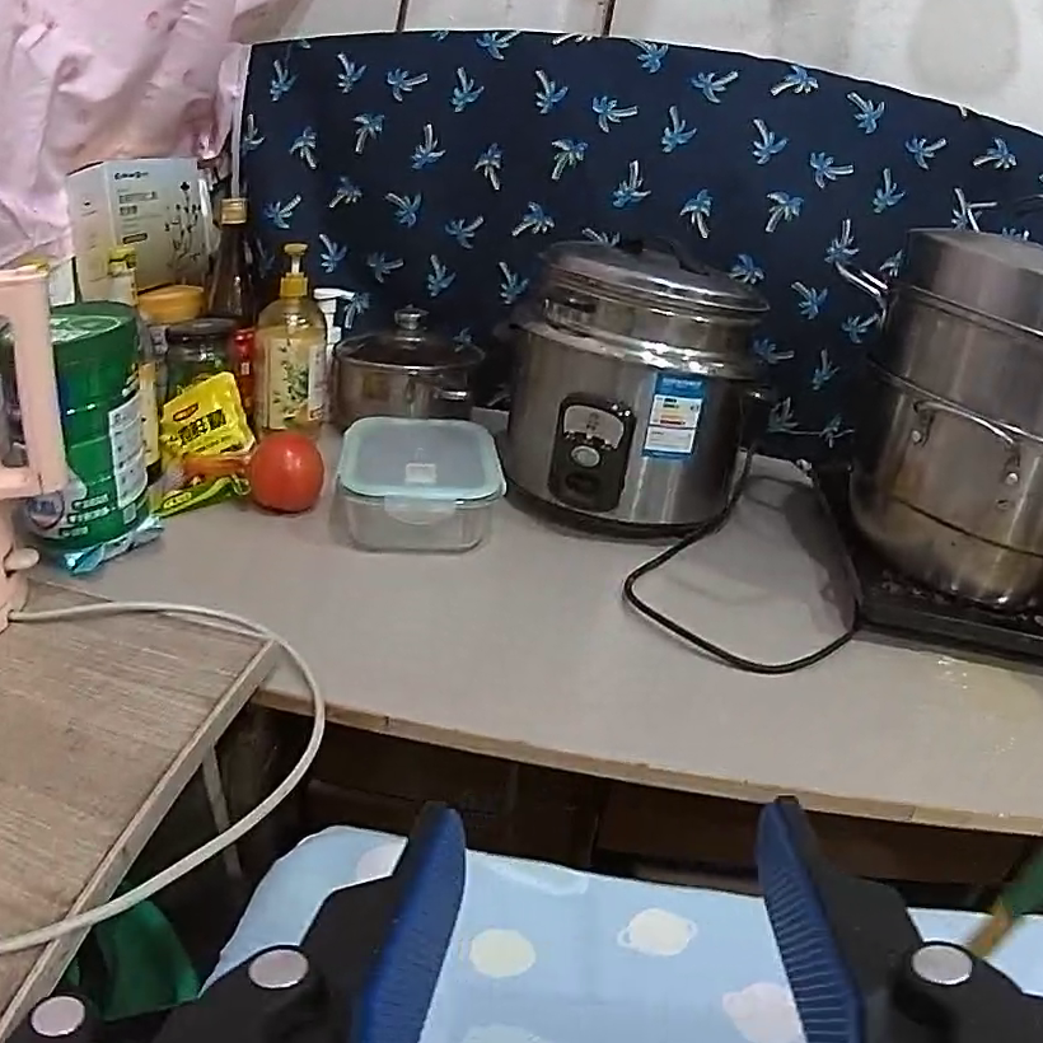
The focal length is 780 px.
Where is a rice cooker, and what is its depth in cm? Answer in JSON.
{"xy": [637, 415], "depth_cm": 68.5}
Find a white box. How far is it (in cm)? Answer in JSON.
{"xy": [149, 207], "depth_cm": 72.1}
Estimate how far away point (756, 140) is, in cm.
79.1
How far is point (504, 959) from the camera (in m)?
0.39
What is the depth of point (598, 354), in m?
0.67
